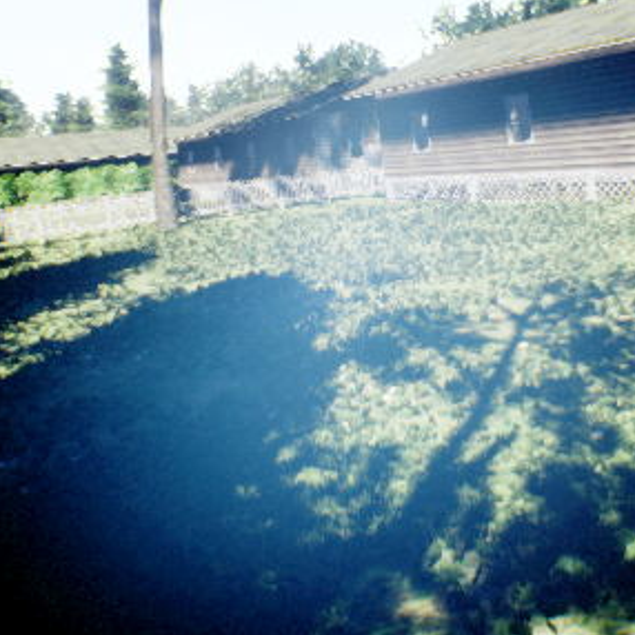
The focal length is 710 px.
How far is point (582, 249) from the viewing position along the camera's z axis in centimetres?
1260

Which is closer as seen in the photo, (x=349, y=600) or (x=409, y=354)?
(x=349, y=600)

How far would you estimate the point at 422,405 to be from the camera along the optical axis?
6152mm

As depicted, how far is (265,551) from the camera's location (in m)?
4.33

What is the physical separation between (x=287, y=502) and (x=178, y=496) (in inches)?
31.8

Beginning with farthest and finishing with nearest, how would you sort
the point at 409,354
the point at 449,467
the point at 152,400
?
the point at 409,354, the point at 152,400, the point at 449,467

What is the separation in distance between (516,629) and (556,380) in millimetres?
3493

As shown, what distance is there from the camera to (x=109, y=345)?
374 inches

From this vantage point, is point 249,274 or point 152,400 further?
point 249,274

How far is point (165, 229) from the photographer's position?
80.9ft

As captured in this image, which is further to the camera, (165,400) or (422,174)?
(422,174)

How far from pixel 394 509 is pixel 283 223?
18829 millimetres

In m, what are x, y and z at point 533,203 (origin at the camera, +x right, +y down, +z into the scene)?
(6.74, -3.56, 21.45)

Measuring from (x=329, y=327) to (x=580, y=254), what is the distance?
5.53m

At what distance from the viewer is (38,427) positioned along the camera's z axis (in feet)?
22.7

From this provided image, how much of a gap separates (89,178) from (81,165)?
11.3 feet

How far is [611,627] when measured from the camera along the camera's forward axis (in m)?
3.38

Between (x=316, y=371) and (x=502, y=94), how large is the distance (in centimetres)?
1739

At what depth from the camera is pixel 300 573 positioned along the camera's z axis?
4.05 meters

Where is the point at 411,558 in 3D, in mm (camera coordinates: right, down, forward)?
(518, 1243, 4110)

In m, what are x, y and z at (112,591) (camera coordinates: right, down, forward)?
(-1.04, 1.36, 4.11)

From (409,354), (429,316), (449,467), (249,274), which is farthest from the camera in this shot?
(249,274)

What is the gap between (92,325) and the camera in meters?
10.8
